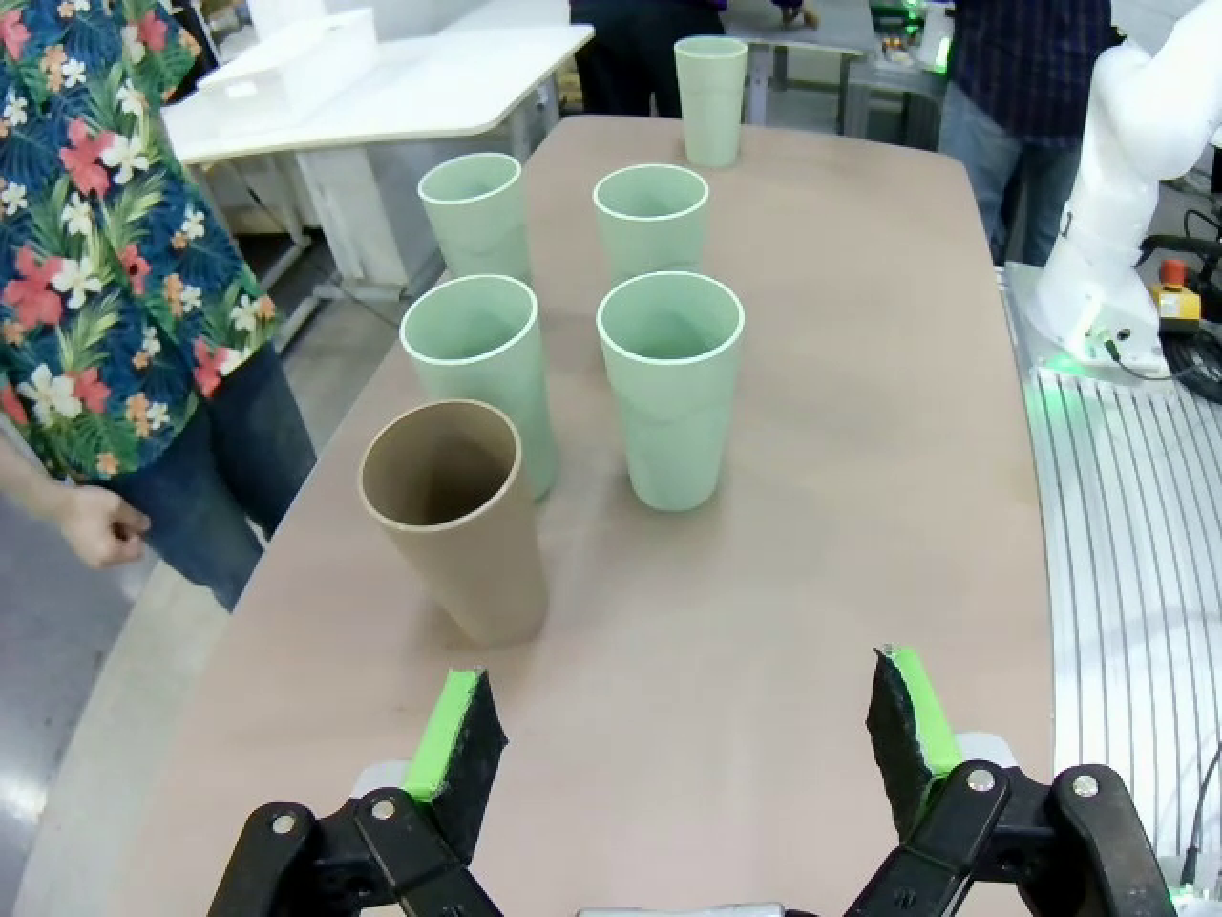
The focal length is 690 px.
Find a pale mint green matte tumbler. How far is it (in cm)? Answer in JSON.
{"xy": [669, 325], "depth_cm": 45.9}
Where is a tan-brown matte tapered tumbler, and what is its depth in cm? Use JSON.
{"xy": [443, 476], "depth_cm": 40.9}
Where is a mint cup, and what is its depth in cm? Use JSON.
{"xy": [461, 209], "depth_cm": 52.3}
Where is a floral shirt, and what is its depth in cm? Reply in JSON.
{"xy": [134, 304], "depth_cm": 58.2}
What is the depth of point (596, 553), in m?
0.496
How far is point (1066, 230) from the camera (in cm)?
71.5
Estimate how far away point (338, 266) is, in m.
2.308
